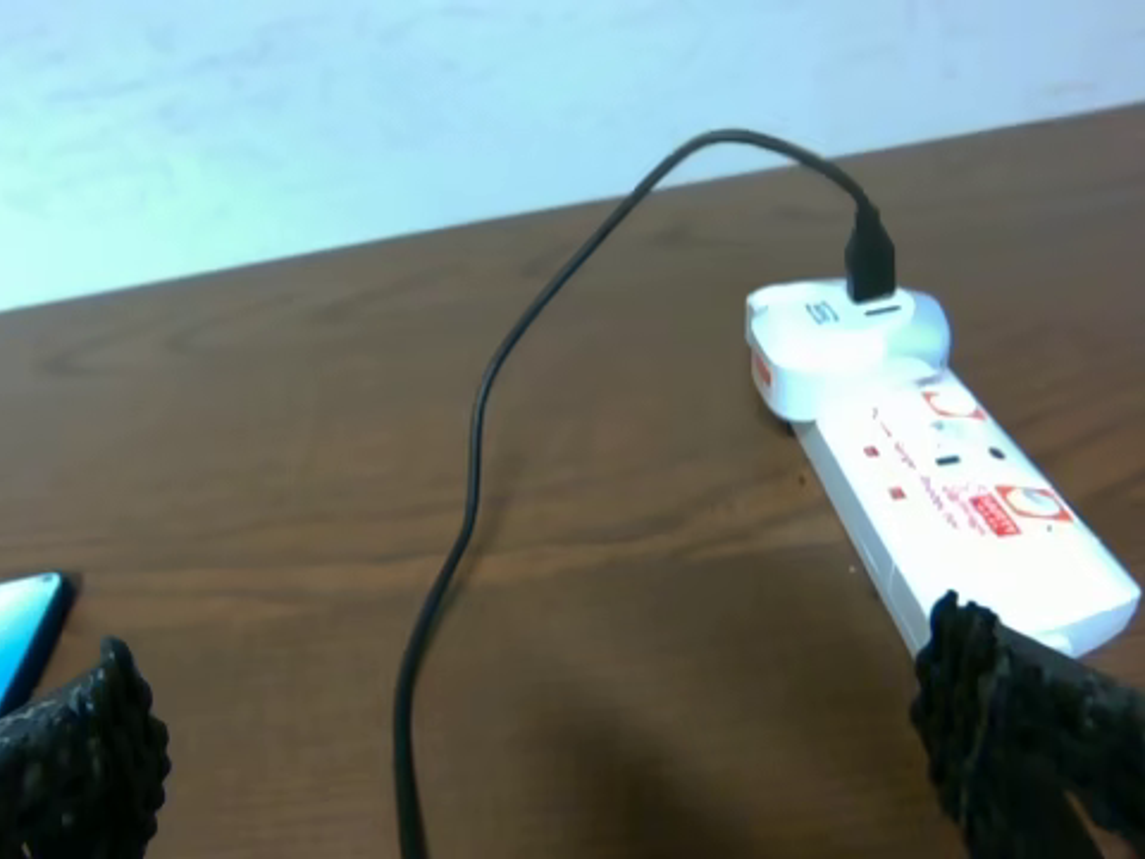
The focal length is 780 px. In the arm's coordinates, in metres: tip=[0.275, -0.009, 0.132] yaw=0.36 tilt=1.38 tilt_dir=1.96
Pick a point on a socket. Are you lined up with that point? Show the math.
Socket: pixel (941, 466)
Spot straight below the gripper: below the picture
Error right in the picture ≈ 0.132 m
Error up in the picture ≈ 0.154 m
Picture right, in the arm's axes = (cos(yaw), sin(yaw)) = (cos(0.36), sin(0.36)) = (0.936, 0.352)
Picture up, in the arm's axes = (-sin(yaw), cos(yaw)) = (-0.352, 0.936)
Move = error right * picture right + error up * picture up = 0.132 * (0.936, 0.352) + 0.154 * (-0.352, 0.936) = (0.069, 0.191) m
Goal = tip + move = (0.275, -0.009) + (0.069, 0.191) = (0.344, 0.182) m
Length of the move = sqrt(0.069^2 + 0.191^2) = 0.203 m
Lined up (within 0.02 m)? 0.203 >= 0.02, so no
